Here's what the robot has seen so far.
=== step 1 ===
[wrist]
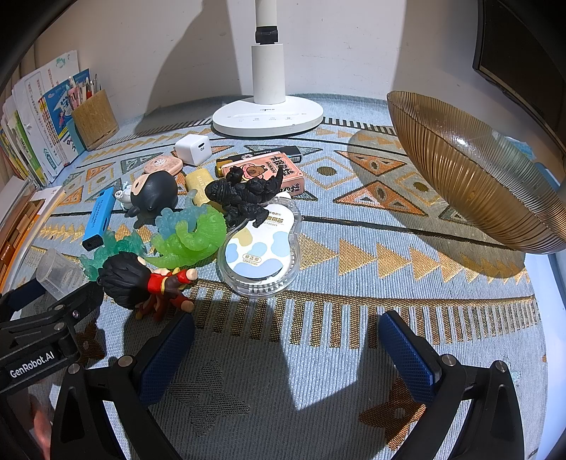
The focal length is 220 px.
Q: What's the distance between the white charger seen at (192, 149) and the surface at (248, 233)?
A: about 5.0 inches
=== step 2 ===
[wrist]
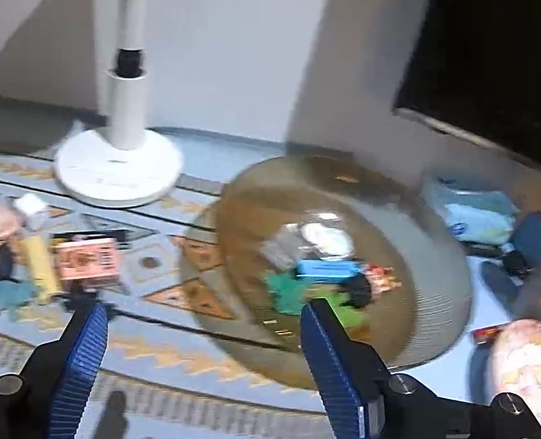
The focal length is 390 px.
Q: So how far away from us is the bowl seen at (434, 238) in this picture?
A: about 17.0 inches
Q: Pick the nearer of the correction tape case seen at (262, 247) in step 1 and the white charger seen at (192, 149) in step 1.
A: the correction tape case
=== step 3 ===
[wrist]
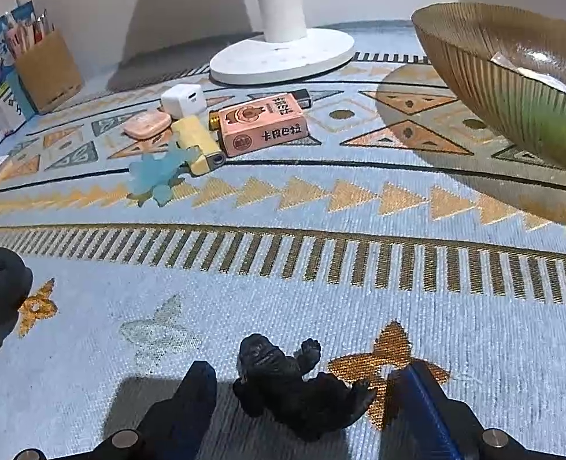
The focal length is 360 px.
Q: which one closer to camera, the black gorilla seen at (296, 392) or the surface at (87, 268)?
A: the black gorilla seen at (296, 392)
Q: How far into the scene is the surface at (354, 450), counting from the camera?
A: about 4.0 inches
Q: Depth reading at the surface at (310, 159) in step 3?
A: about 8.7 inches
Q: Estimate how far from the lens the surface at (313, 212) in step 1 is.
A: about 6.3 inches
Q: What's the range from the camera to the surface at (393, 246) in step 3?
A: about 6.3 inches
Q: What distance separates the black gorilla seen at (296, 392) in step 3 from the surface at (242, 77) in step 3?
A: about 11.7 inches
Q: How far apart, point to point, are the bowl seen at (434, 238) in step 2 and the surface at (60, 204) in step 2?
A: about 16.9 inches
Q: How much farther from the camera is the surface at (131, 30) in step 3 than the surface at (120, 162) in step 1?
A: 9.2 inches
